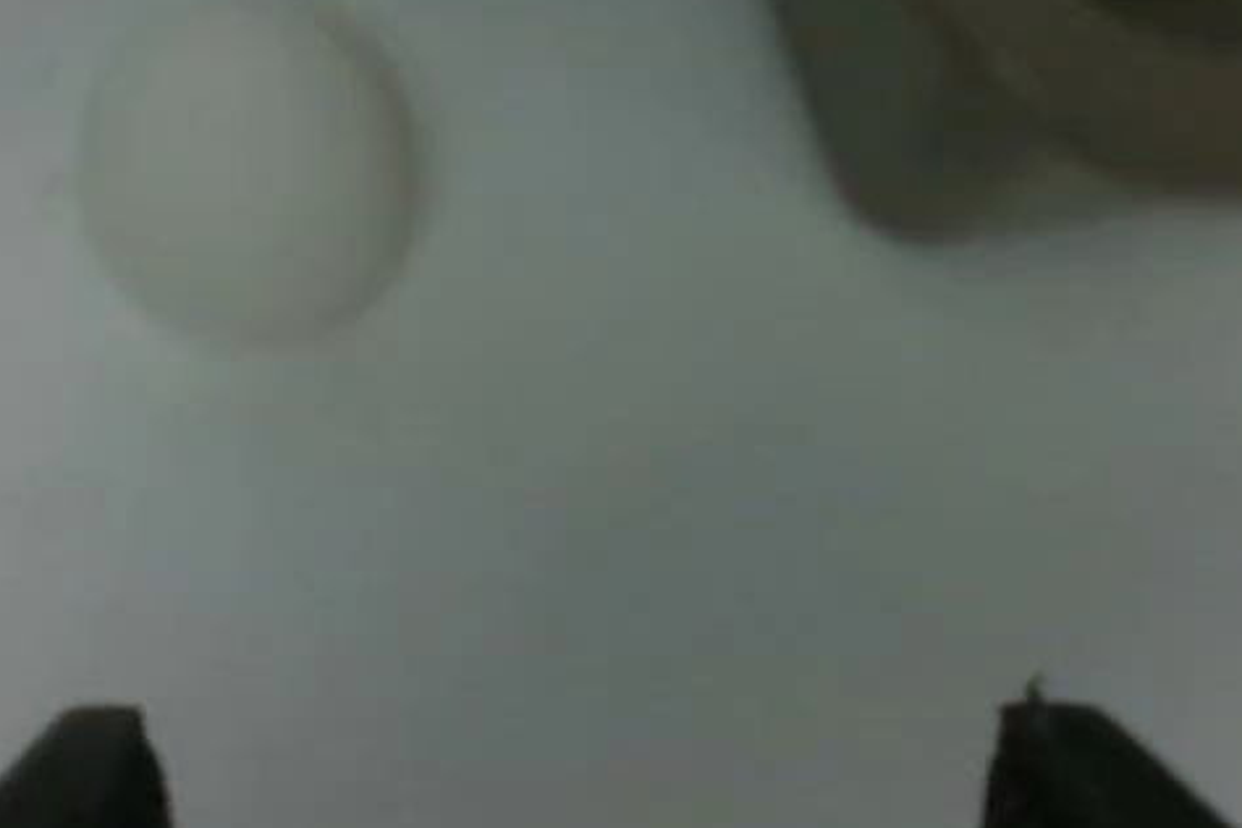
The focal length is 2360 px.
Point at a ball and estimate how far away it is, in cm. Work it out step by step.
Location: (250, 142)
Opposite edges: (79, 171), (415, 171)
Size in pixels = 415 - 79 = 336 px
Real size ≈ 4.4 cm
Depth = focal length · real size / size in pixels = 2360 · 4.4 / 336 = 30.9 cm
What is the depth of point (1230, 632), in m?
0.32
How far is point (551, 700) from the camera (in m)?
0.29
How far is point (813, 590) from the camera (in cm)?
30.7
